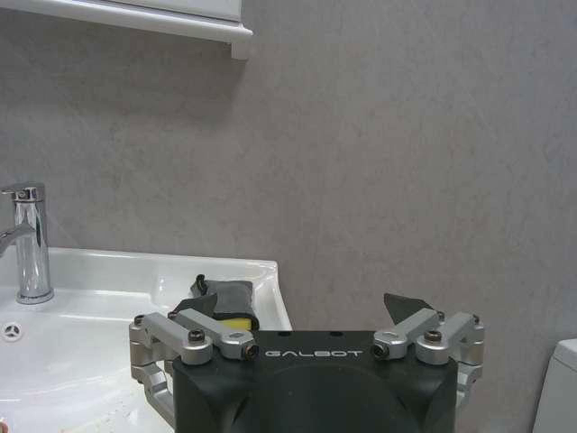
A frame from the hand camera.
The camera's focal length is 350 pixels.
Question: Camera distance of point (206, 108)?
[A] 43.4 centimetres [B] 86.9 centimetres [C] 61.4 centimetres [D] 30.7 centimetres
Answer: C

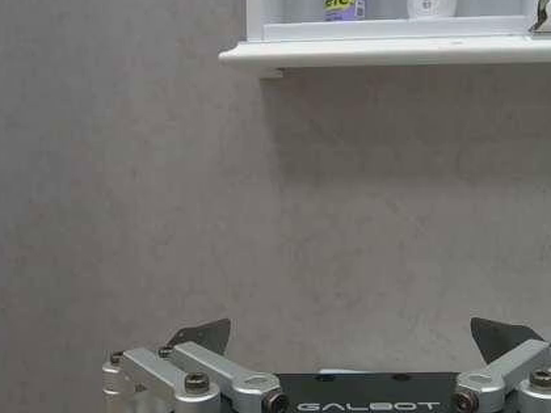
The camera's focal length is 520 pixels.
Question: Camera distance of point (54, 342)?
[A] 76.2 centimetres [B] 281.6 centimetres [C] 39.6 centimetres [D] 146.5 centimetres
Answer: A

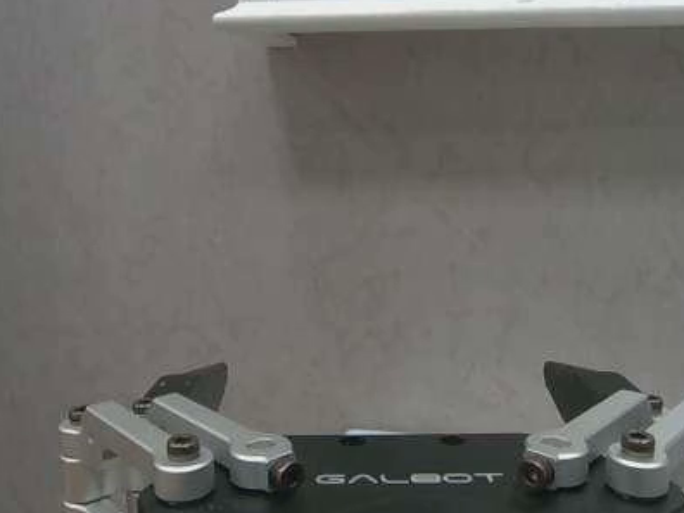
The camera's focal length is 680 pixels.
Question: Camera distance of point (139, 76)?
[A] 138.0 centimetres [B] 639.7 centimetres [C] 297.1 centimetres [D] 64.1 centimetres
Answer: D

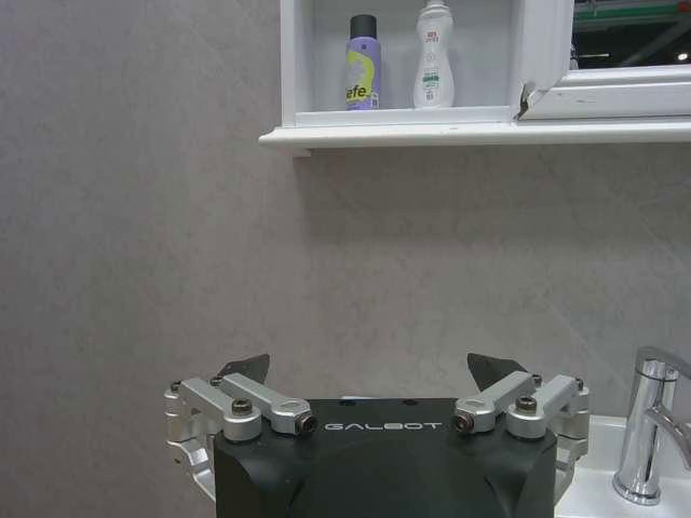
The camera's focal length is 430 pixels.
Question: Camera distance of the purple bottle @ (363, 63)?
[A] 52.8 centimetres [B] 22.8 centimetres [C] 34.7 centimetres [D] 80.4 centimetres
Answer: A

